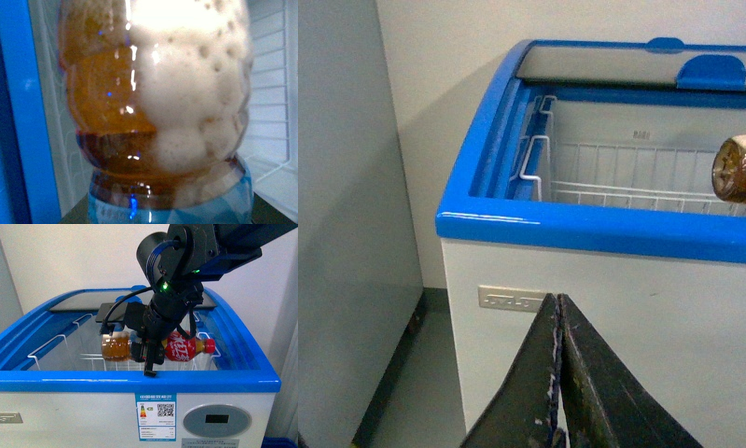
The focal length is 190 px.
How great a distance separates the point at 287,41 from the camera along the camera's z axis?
34.4 centimetres
